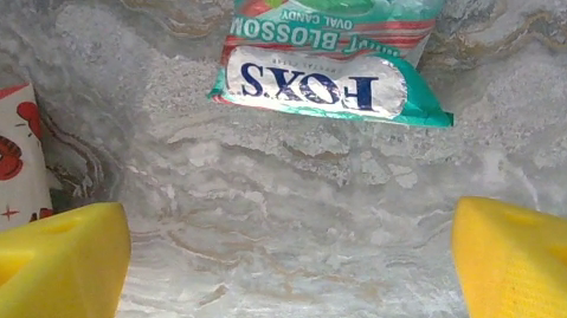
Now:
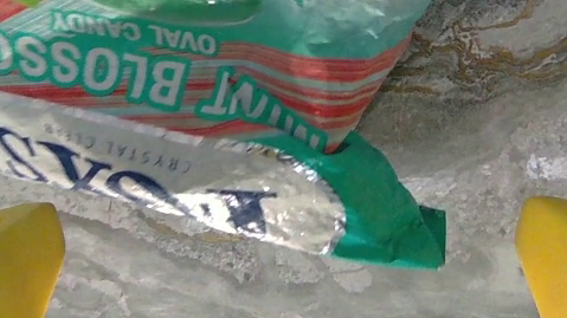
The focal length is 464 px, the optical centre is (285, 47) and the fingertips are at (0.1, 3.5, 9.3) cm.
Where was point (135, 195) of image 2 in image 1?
[311, 88]
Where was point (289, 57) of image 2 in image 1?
[385, 22]
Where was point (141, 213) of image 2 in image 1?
[285, 143]
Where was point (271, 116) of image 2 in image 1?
[376, 48]
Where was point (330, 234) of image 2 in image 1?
[400, 100]
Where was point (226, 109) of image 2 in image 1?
[356, 48]
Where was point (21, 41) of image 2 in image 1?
[265, 24]
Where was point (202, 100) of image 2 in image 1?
[345, 47]
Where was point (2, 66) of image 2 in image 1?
[253, 35]
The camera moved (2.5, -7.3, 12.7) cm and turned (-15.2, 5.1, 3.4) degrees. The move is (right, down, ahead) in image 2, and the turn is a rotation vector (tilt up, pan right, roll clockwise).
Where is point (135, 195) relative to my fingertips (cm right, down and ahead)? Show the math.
In image 1: (311, 88)
Lens distortion: small
With the camera's turn undone = (311, 88) rotated by (15.2, -5.1, -3.4) degrees = (268, -36)
Disparity in y = -36 - 195 = -231 px
Pixels from centre = -36 - 47 = -83 px
Depth = (focal length * move down - pixels from centre * move ahead) / disparity = (464 * (-7.3) - (-83) * 12.7) / (-231) = (-3387.2 - (-1054.1)) / (-231) = -2333.1 / (-231) = 10.1 cm
Right of the camera = (x - centre x) * depth / focal length = (135 - 285) * 10.1 / 464 = -3.3 cm
Down from the camera = (y - centre y) * depth / focal length = (195 - 47) * 10.1 / 464 = 3.2 cm
Offset = (right, down, depth) - fingertips = (-3.3, 3.2, 10.1) - (0.1, 3.5, 9.3) = (-3.4, -0.3, 0.8) cm
Between the fingers? maybe
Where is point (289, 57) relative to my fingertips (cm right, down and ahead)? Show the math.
In image 1: (385, 22)
Lens distortion: small
With the camera's turn undone = (385, 22) rotated by (15.2, -5.1, -3.4) degrees = (341, -110)
Disparity in y = -110 - 57 = -167 px
Pixels from centre = -110 - 47 = -157 px
Depth = (focal length * move down - pixels from centre * move ahead) / disparity = (464 * (-7.3) - (-157) * 12.7) / (-167) = (-3387.2 - (-1993.9)) / (-167) = -1393.3 / (-167) = 8.3 cm
Right of the camera = (x - centre x) * depth / focal length = (289 - 285) * 8.3 / 464 = 0.1 cm
Down from the camera = (y - centre y) * depth / focal length = (57 - 47) * 8.3 / 464 = 0.2 cm
Offset = (right, down, depth) - fingertips = (0.1, 0.2, 8.3) - (0.1, 3.5, 9.3) = (0.0, -3.3, -1.0) cm
Between the fingers? no
